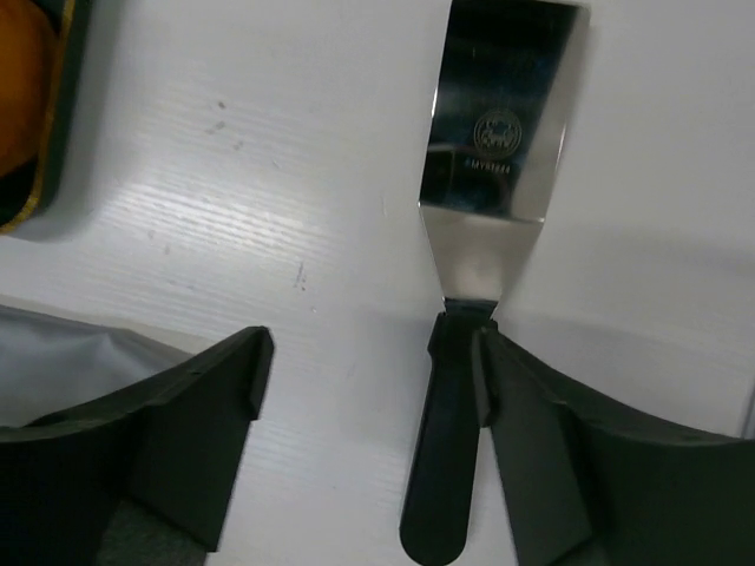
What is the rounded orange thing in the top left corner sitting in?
A dark container with a gold-coloured rim
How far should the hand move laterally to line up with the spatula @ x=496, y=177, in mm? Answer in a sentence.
Measured sideways from the fingers, the position of the spatula @ x=496, y=177 is 57 millimeters to the right.
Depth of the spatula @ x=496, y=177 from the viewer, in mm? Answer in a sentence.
The depth of the spatula @ x=496, y=177 is 221 millimeters.
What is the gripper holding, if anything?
Nothing, its jaws are open
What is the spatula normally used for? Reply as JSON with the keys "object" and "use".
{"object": "spatula", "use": "lifting, turning or serving food"}
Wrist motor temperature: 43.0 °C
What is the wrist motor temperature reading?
43.0 °C
